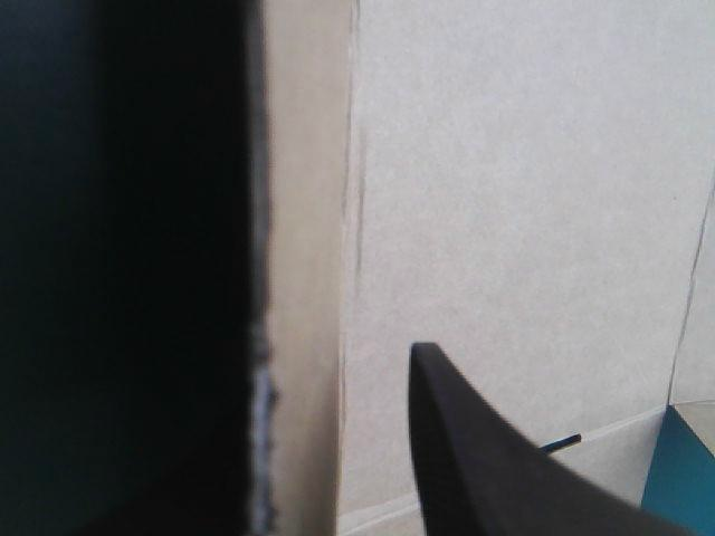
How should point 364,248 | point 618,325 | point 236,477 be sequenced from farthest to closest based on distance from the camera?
point 618,325 → point 364,248 → point 236,477

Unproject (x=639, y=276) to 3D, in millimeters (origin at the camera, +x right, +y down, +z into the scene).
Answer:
(112, 14, 219)

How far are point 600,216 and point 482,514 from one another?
0.160m

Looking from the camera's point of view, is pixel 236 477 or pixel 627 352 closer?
pixel 236 477

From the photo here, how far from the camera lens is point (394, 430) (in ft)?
0.624

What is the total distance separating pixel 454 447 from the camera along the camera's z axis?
0.254ft

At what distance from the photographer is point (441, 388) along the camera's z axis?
95 mm

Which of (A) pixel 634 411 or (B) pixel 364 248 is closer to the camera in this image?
(B) pixel 364 248

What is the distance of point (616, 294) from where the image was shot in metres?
0.216

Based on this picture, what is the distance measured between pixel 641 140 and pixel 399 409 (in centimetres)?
12.5

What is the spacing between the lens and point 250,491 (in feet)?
0.222

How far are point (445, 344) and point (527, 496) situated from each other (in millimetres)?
123

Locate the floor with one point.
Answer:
(525,168)

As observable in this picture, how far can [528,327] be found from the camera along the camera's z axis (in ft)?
0.662

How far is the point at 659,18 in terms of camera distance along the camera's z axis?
7.06 inches

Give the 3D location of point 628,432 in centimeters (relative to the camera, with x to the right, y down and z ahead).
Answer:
(12.5, 8.7, 25.3)

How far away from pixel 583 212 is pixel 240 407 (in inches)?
5.82

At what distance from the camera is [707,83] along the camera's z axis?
198mm
